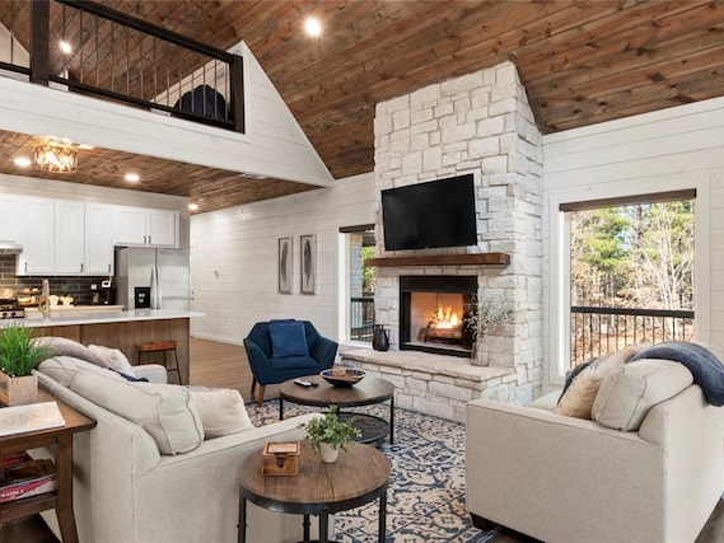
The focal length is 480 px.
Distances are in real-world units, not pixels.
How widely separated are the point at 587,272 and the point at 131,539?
4605 millimetres

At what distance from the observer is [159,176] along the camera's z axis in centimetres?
611

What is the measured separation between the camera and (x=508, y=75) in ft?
15.0

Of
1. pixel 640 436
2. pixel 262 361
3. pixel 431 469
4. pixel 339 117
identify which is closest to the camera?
pixel 640 436

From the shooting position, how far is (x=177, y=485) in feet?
5.80

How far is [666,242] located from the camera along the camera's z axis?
4.46 m

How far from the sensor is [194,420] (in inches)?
75.2

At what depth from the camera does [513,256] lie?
15.2ft

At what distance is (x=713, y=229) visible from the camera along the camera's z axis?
3953 mm

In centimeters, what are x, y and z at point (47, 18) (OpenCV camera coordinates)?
(-283, -228, 436)

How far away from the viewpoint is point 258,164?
19.9 ft

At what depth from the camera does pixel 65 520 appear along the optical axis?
2.01 meters

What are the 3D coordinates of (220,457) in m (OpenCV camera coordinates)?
(-0.55, 0.73, 1.89)

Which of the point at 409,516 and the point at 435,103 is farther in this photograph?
the point at 435,103

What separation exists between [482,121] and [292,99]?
263 centimetres

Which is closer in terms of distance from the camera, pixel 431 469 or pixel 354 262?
pixel 431 469

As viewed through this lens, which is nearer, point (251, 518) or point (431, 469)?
point (251, 518)

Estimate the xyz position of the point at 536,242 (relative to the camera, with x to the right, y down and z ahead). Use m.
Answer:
(1.79, -0.30, 4.95)

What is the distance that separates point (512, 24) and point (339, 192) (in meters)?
3.53

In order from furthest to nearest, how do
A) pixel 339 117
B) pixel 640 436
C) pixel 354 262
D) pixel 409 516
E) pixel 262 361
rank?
pixel 354 262
pixel 339 117
pixel 262 361
pixel 409 516
pixel 640 436

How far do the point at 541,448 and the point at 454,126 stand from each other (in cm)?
367

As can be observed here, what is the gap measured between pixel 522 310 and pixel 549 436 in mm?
2672

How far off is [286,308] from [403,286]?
3050 mm
